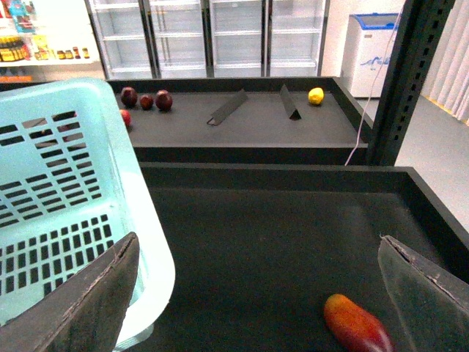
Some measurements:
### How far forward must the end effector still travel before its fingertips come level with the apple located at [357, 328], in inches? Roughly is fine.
7 inches

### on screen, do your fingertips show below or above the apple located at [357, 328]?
above

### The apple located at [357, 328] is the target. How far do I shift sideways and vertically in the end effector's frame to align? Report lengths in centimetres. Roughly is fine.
17 centimetres to the right, then 34 centimetres down

